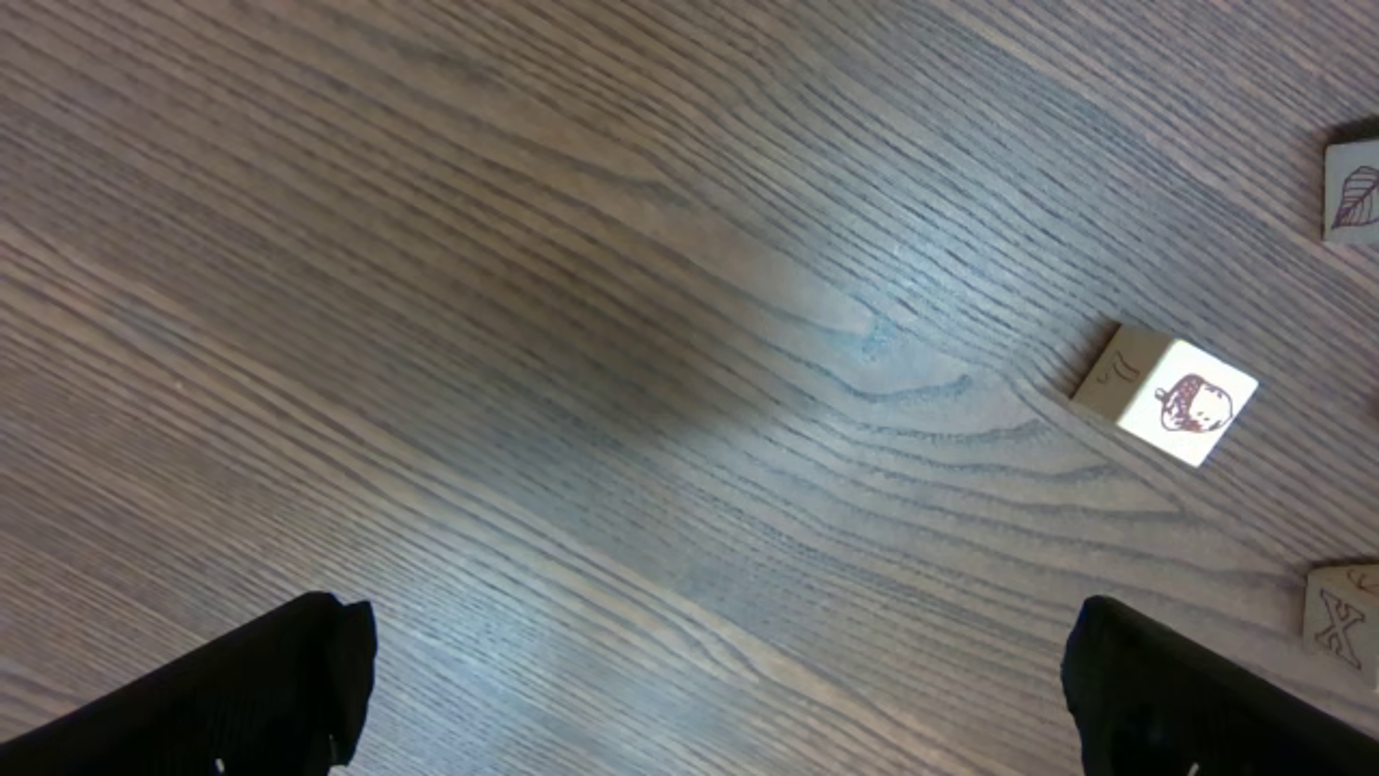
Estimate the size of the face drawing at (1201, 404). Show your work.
Real span: about 2.0 cm
Edges: (1162, 404), (1231, 404)
Span in pixels = 1231 - 1162 = 69 px
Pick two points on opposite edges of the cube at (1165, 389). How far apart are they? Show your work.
Real span: about 3.0 cm
Edges: (1140, 438), (1190, 345)
Span in pixels = sqrt((1190 - 1140)^2 + (438 - 345)^2) = 106 px
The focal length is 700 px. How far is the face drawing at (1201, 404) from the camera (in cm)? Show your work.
Distance from the camera = focal length * real span / span in pixels = 700 * 2.0 / 69 = 20.3 cm
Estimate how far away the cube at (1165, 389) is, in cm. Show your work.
Distance from the camera = focal length * real span / span in pixels = 700 * 3.0 / 106 = 19.8 cm
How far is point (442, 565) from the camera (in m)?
0.26
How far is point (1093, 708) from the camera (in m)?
0.09
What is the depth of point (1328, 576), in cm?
24.6
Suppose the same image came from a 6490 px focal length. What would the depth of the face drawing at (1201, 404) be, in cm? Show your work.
Distance from the camera = focal length * real span / span in pixels = 6490 * 2.0 / 69 = 188.1 cm
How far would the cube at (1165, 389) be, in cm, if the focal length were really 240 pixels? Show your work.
Distance from the camera = focal length * real span / span in pixels = 240 * 3.0 / 106 = 6.8 cm
